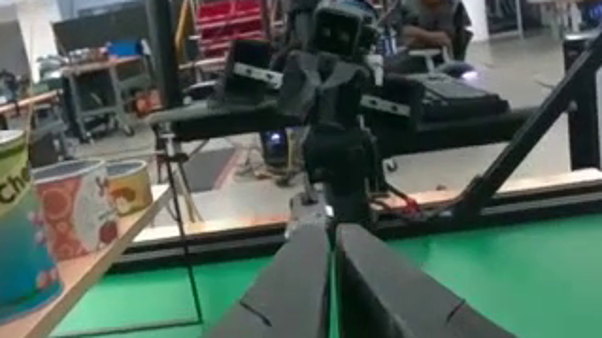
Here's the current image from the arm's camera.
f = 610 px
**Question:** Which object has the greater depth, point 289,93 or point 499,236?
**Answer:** point 499,236

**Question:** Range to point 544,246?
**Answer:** about 67.4 cm

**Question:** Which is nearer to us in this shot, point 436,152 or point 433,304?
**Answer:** point 433,304

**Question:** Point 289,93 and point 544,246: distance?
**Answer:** about 33.5 cm

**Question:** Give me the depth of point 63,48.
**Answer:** about 494.8 cm

